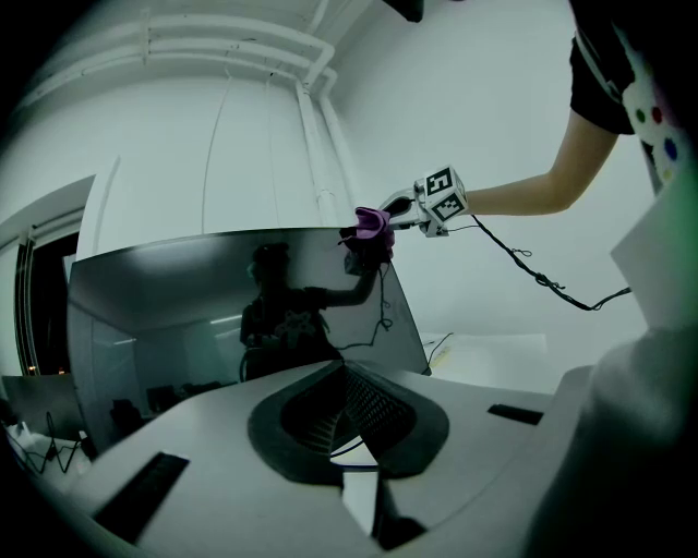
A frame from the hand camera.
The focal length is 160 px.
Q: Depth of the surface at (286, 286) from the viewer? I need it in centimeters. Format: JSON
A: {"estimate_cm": 24}
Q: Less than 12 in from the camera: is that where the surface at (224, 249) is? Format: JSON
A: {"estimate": true}
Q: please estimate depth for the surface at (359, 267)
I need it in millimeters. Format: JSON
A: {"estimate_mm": 322}
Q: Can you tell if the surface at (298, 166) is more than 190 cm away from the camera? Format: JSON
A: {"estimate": false}
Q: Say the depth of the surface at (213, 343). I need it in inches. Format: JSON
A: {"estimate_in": 7}
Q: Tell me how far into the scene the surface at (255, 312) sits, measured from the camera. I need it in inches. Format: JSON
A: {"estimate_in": 8}
